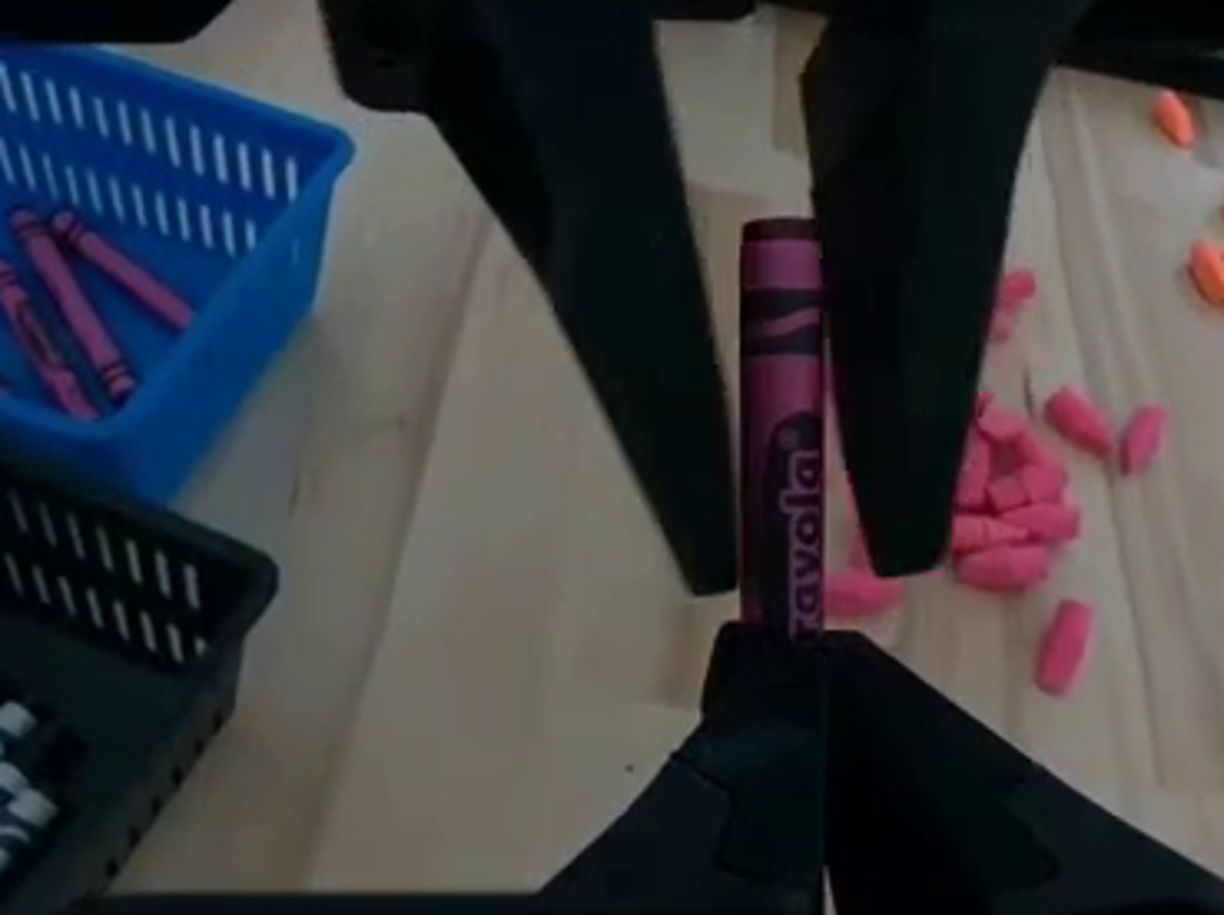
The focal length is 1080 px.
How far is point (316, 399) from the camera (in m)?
0.304
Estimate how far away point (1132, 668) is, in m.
0.305
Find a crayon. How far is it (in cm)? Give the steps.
Location: (784, 614)
Edge pixels: (782, 220), (782, 624)
Apparent size = 624 − 220 = 404 px
Actual size ≈ 4.0 cm
Depth = focal length × actual size ÷ apparent size = 1080 × 4.0 ÷ 404 = 10.7 cm
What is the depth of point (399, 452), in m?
0.299
